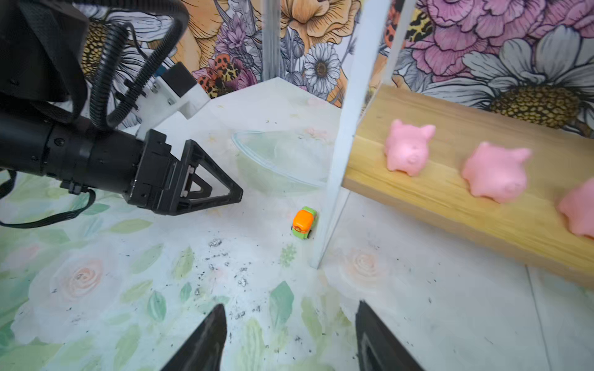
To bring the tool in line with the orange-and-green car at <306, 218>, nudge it right.
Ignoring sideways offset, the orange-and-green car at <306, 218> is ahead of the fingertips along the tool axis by 19 centimeters.
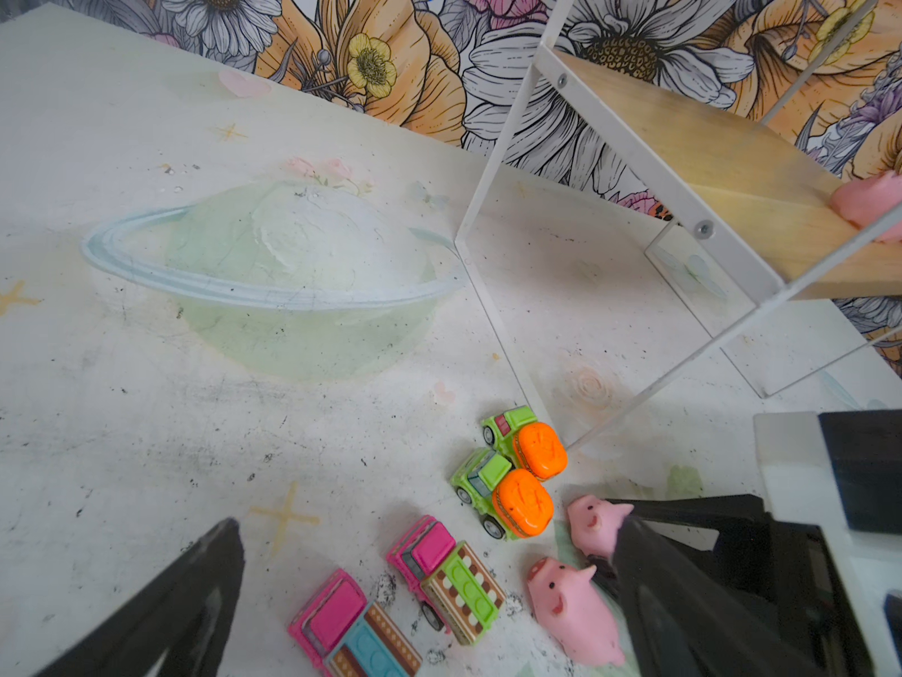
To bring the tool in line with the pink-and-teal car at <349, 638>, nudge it left.
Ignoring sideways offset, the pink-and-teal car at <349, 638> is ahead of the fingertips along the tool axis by 2 centimeters.
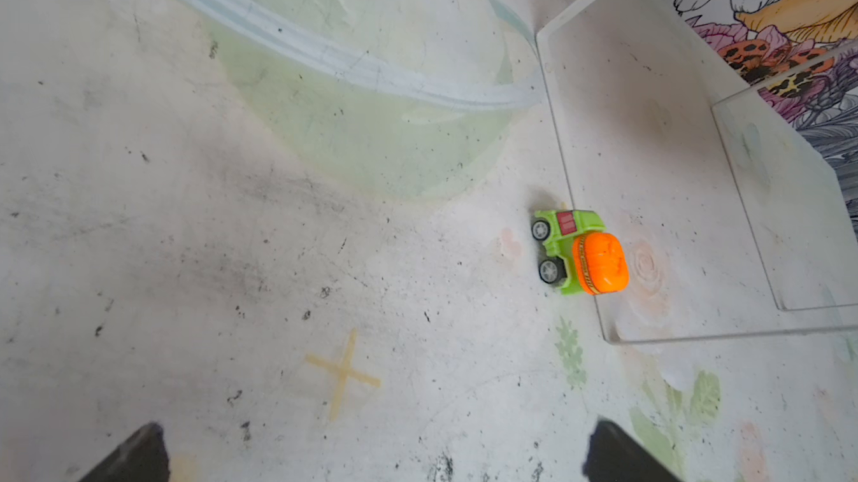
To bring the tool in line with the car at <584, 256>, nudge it right.
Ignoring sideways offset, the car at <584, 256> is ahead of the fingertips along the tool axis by 12 centimeters.
